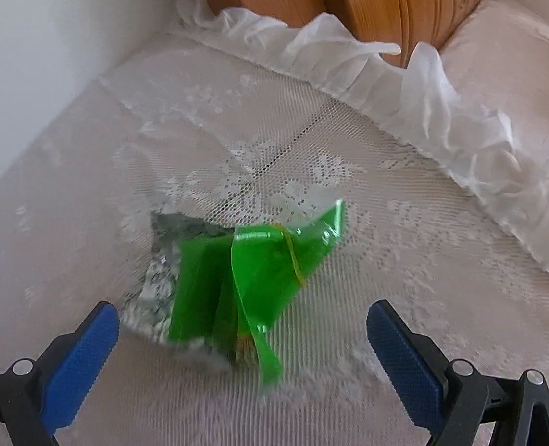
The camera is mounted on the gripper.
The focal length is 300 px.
pixel (426, 109) range from camera = 7.0 inches
distance from camera to pixel (82, 55) = 10.8 inches
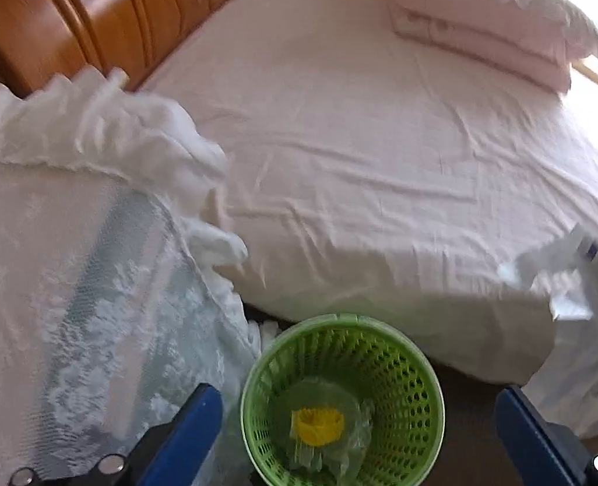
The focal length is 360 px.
the green slotted basket @ (414, 384) range from camera = 18.4 inches
distance from camera to the pink sheet @ (423, 151) = 27.3 inches
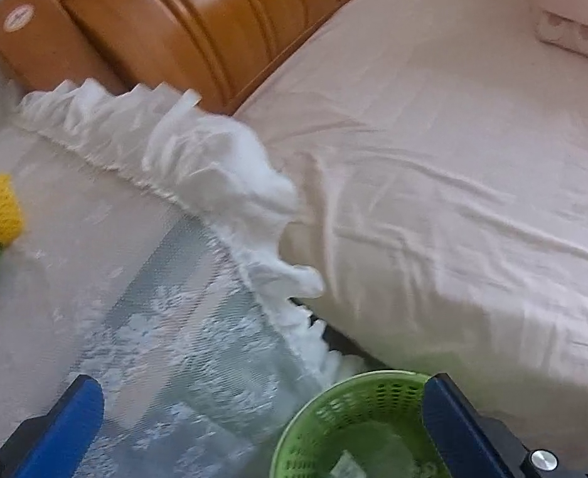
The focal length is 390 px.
the green basket @ (373, 475) range from camera = 18.8 inches
distance from camera to pixel (541, 423) = 16.6 inches
